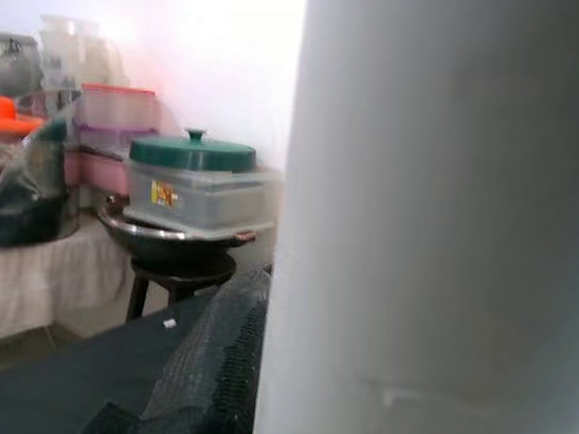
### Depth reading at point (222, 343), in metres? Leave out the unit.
0.070

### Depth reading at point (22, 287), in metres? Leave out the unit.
0.934

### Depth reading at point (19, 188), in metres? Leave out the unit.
0.918

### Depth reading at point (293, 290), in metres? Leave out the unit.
0.062

